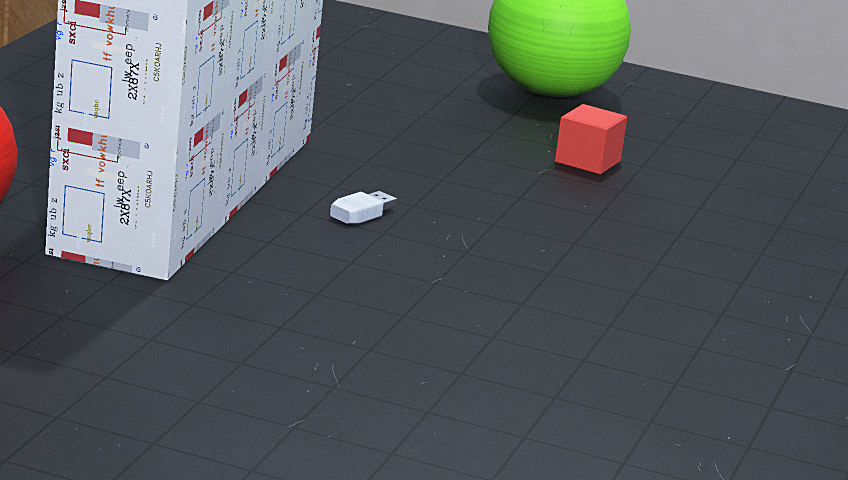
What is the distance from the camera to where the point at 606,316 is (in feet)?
3.637

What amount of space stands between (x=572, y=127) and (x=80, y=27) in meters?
0.316

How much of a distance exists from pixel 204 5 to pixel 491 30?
0.335m

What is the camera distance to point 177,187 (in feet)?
3.540

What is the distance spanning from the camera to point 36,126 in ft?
4.115

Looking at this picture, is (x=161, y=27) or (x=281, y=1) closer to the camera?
(x=161, y=27)

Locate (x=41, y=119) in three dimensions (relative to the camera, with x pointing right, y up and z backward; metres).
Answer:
(-0.199, 0.063, -1.264)

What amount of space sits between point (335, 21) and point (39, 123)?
0.268 meters

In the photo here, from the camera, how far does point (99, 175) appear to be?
1.082m

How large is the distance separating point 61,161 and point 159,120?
0.053 meters

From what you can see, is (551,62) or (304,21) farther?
(551,62)

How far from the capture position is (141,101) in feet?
3.491

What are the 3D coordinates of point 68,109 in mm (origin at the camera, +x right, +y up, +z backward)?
(-157, 58, -1075)

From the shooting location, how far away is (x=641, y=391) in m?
1.040

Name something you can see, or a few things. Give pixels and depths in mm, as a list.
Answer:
- cube (591, 139): 1272 mm

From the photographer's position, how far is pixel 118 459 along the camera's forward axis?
0.934 m

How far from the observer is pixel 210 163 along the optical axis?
3.671ft

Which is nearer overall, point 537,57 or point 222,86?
point 222,86
